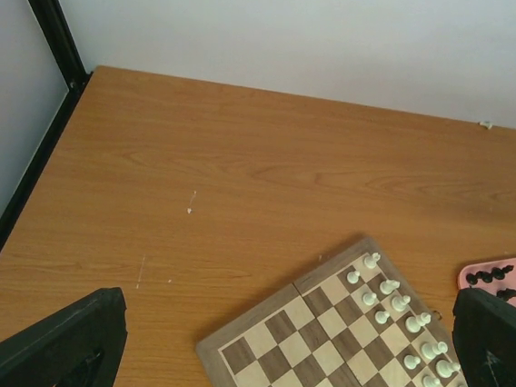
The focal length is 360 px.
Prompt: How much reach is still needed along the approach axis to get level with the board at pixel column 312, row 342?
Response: In the gripper's forward direction, the gap from the tips to the board at pixel column 312, row 342 measures 23.9 centimetres.

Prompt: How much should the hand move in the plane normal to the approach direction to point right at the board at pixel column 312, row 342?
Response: The horizontal and vertical correction to target the board at pixel column 312, row 342 is 2.8 centimetres to the right and 28.8 centimetres down.

